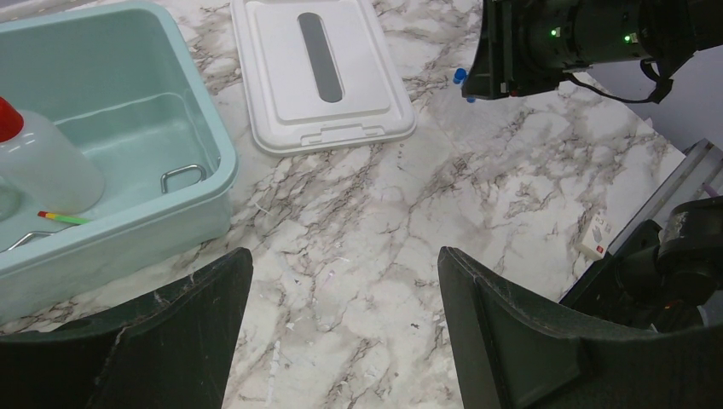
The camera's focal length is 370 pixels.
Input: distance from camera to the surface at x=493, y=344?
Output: Approximately 0.091 m.
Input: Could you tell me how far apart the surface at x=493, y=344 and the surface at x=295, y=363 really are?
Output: About 0.313 m apart.
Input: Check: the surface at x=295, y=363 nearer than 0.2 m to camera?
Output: No
